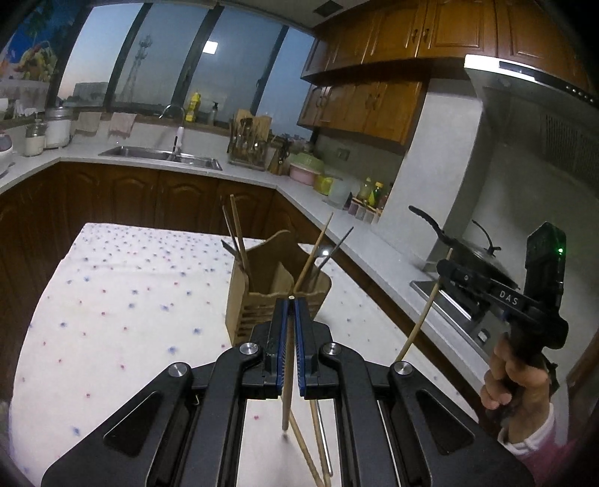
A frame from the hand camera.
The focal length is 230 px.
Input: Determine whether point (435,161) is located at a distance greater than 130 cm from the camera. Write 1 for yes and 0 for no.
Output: 0
